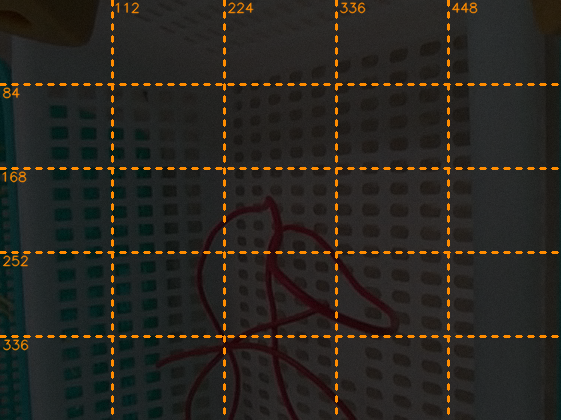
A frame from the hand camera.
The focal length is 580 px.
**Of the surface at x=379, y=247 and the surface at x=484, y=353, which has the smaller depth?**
surface at x=484, y=353

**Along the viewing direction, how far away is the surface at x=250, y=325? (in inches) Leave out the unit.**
12.9

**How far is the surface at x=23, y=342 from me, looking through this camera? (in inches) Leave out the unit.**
12.3

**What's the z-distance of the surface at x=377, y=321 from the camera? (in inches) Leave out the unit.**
10.2

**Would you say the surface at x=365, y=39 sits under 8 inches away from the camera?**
No

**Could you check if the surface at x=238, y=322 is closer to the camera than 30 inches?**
Yes

